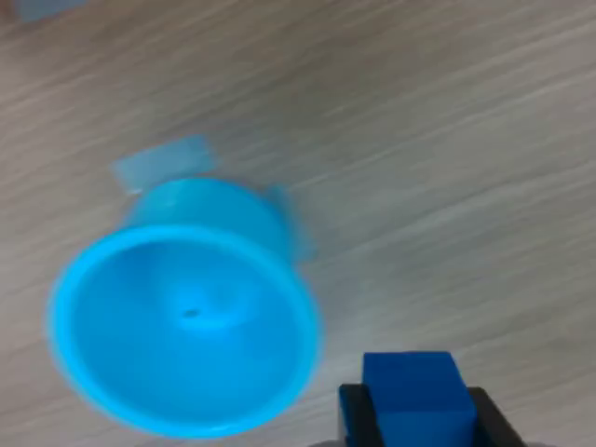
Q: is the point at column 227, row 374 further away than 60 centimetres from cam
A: No
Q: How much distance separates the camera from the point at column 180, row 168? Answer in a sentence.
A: It's roughly 26.5 centimetres from the lens.
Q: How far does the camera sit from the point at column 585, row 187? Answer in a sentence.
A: I'd estimate 27.2 centimetres.
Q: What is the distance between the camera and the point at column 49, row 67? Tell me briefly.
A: Roughly 24.4 centimetres from the viewpoint.
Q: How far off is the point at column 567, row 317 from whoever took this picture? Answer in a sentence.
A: It's about 30.4 centimetres away.
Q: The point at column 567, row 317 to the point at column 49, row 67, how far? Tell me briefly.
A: Around 28.0 centimetres.
